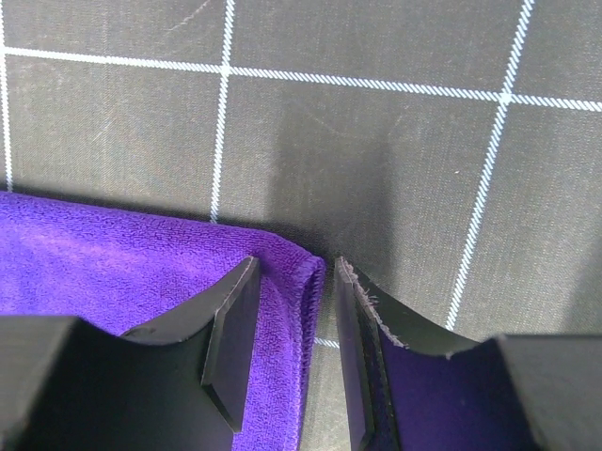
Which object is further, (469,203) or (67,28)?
(67,28)

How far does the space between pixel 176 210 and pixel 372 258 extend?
0.288ft

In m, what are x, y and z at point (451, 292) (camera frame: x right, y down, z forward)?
(0.059, 0.027, 0.145)

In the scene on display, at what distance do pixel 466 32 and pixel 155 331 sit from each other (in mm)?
134

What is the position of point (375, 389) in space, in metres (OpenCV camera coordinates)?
(0.014, 0.032, 0.071)

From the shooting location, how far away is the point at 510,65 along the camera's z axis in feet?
0.411

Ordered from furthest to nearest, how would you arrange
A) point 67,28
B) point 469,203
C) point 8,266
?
1. point 8,266
2. point 67,28
3. point 469,203

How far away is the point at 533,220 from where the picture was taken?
13.3 cm

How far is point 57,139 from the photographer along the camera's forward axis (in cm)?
16.9

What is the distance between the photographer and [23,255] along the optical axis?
0.177 m

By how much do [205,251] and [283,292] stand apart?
3.7 centimetres

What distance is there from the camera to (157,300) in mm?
168

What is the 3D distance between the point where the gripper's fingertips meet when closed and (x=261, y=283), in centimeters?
1.6

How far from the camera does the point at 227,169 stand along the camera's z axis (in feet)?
0.506

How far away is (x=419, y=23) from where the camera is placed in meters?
0.129

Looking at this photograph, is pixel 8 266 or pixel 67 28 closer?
pixel 67 28

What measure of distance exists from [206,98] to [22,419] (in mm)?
139

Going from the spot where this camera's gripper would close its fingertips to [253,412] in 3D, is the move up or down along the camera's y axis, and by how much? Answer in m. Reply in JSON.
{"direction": "down", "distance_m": 0.069}

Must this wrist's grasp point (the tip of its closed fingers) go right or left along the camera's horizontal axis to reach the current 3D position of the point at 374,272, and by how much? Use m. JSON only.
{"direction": "right", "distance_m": 0.032}

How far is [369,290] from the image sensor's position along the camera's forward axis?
4.26 inches

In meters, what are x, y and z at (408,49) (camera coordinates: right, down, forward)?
(0.038, -0.063, 0.131)

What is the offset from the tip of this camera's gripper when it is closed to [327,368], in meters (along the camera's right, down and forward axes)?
(0.014, 0.046, 0.014)

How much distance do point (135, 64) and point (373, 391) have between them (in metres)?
0.154

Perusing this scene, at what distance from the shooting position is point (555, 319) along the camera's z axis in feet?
0.455

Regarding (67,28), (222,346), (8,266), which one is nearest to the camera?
(222,346)

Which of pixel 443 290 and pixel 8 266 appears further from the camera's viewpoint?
pixel 8 266

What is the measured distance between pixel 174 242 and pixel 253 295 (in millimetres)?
50
